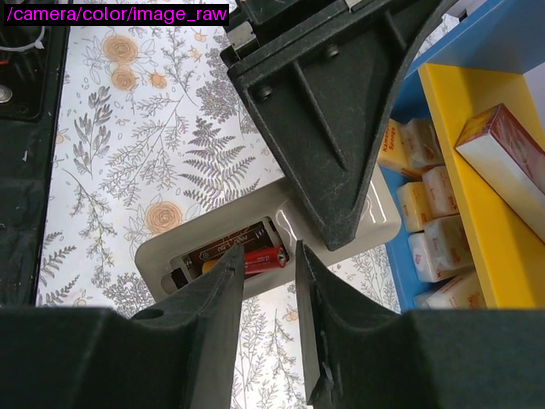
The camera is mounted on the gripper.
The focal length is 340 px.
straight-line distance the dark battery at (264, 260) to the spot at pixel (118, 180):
28 cm
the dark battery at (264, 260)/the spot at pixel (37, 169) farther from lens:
the spot at pixel (37, 169)
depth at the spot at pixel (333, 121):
14 cm
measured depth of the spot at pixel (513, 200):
38 cm
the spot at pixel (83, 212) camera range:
35 cm
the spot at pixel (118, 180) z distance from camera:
37 cm
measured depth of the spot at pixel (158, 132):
40 cm
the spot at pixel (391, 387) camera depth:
4 cm
